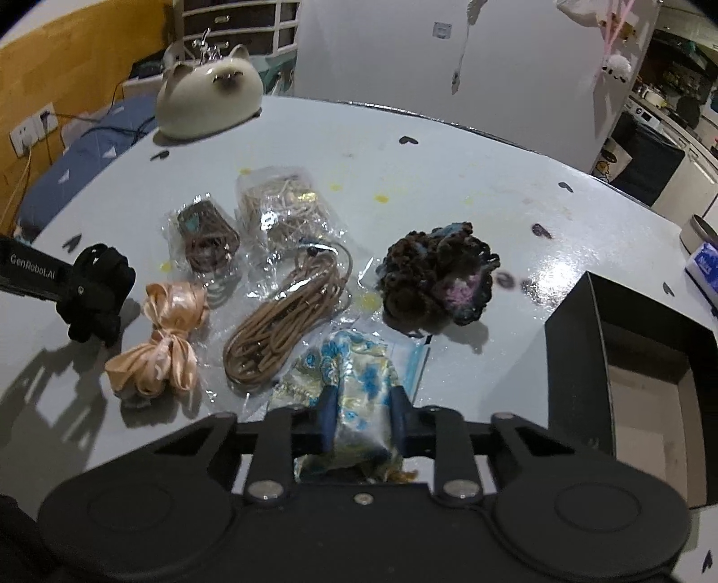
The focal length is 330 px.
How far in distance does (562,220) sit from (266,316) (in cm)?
37.6

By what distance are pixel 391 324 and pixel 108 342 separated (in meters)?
0.221

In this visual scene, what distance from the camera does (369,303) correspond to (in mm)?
257

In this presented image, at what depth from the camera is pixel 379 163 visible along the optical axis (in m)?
0.384

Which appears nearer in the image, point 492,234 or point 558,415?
point 558,415

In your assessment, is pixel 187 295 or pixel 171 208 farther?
pixel 171 208

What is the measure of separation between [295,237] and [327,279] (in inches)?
1.88

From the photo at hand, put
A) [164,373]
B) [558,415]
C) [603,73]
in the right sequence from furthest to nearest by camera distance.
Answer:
[603,73]
[558,415]
[164,373]

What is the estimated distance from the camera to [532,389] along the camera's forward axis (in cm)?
22.8

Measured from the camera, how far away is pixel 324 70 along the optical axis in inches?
37.10

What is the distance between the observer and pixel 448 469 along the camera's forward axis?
62mm

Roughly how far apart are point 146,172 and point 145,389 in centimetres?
32.6

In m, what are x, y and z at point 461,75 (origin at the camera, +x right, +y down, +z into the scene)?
(0.311, -0.777, 0.863)

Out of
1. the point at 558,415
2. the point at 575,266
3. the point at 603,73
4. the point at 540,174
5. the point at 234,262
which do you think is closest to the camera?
the point at 558,415

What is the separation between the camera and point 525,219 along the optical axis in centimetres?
35.6

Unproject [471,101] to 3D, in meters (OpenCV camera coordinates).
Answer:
(0.355, -0.711, 0.925)

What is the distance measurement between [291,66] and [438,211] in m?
0.988

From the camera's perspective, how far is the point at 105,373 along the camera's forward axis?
19.2cm

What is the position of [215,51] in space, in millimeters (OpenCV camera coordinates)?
(-223, -384, 343)

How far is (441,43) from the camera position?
0.793 meters

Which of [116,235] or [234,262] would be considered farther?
[116,235]

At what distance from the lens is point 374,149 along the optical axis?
16.02 inches

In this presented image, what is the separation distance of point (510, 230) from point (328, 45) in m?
1.014
